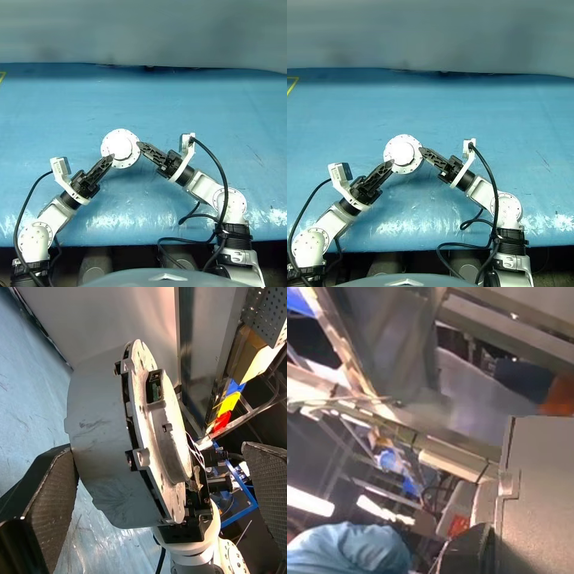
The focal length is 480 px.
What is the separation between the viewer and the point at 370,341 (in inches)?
32.63

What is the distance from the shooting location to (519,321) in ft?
3.356

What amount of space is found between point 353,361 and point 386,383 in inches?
5.10

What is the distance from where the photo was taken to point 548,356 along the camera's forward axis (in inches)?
41.76

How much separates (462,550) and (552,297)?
0.947 meters

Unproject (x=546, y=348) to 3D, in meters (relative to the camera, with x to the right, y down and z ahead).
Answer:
(0.257, -0.180, 1.058)

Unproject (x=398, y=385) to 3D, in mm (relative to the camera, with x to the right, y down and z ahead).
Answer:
(-58, -86, 972)

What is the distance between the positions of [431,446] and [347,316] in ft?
1.287

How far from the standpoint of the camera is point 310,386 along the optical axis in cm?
95.0

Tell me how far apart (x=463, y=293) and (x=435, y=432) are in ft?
0.964

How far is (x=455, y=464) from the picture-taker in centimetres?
102.1

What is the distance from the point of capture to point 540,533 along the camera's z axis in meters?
0.091

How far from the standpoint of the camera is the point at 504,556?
0.090 m

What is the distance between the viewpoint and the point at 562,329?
98.7cm

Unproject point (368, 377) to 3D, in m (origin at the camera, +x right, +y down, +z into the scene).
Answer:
(-0.106, -0.090, 0.885)

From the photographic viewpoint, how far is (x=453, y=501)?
2.609 feet
